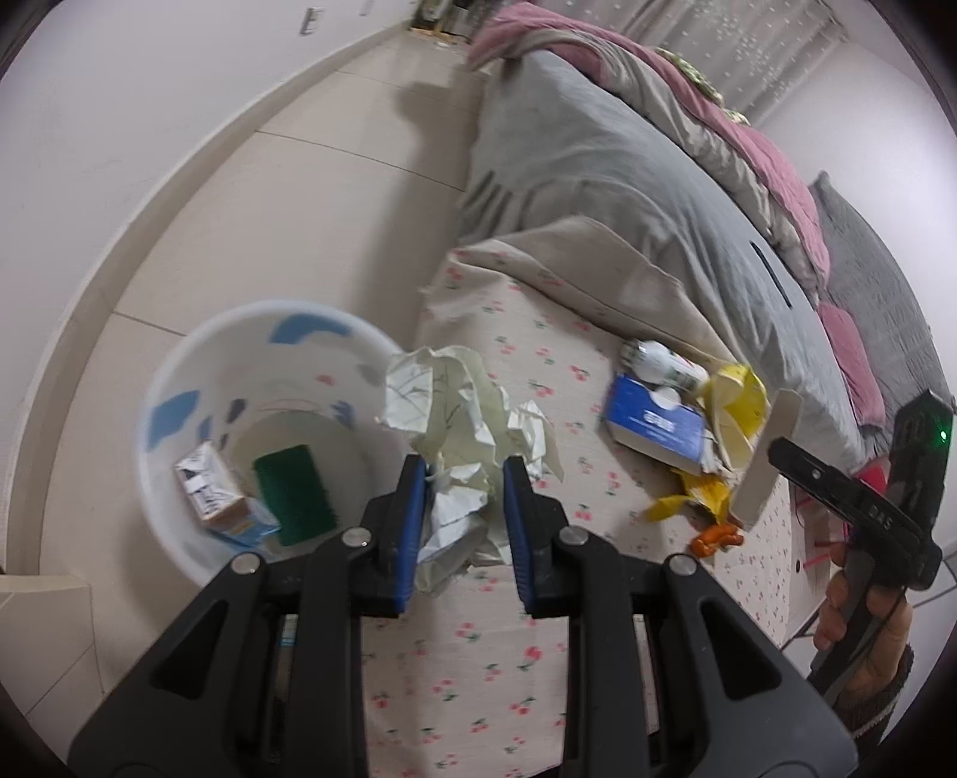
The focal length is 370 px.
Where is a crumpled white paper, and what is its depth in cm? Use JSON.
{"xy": [460, 419], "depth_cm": 12.5}
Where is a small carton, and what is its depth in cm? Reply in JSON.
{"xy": [209, 497], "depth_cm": 17.7}
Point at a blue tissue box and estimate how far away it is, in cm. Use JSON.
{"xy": [655, 428], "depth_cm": 25.8}
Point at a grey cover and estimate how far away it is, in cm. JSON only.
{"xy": [628, 198], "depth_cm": 24.3}
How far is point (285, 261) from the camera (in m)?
0.563
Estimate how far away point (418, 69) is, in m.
1.162
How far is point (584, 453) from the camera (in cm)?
25.4
